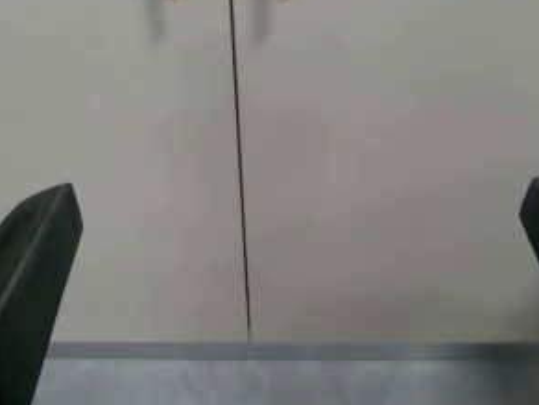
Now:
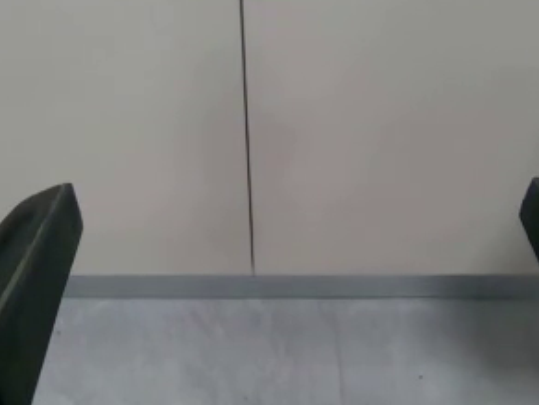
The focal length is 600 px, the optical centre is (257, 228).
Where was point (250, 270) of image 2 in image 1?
[245, 337]
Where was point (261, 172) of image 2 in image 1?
[258, 241]
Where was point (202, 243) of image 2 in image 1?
[192, 311]
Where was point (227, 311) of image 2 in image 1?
[222, 374]
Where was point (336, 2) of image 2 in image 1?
[348, 59]
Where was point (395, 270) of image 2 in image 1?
[409, 339]
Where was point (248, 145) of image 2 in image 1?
[243, 212]
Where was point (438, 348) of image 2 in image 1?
out of view
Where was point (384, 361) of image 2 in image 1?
out of view
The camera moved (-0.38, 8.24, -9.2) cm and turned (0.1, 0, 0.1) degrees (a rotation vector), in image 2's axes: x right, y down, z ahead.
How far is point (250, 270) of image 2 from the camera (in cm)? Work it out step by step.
In image 1: (245, 337)
Lens distortion: small
With the camera's turn undone = (245, 337) rotated by (-0.1, 0, -0.1) degrees = (245, 338)
Disparity in y = 338 - 270 = 68 px
Pixels from centre = 338 - 228 = 110 px
Depth = (focal length * move down - pixels from centre * move ahead) / disparity = (600 * 8.24 - 110 * (-9.2)) / 68 = (4944 - (-1012)) / 68 = 5956 / 68 = 87.6 cm
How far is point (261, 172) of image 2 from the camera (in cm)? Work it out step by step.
In image 1: (258, 241)
Lens distortion: small
With the camera's turn undone = (258, 241) rotated by (-0.1, 0, -0.1) degrees = (258, 242)
Disparity in y = 242 - 172 = 70 px
Pixels from centre = 242 - 228 = 14 px
Depth = (focal length * move down - pixels from centre * move ahead) / disparity = (600 * 8.24 - 14 * (-9.2)) / 70 = (4944 - (-128.8)) / 70 = 5072.8 / 70 = 72.5 cm
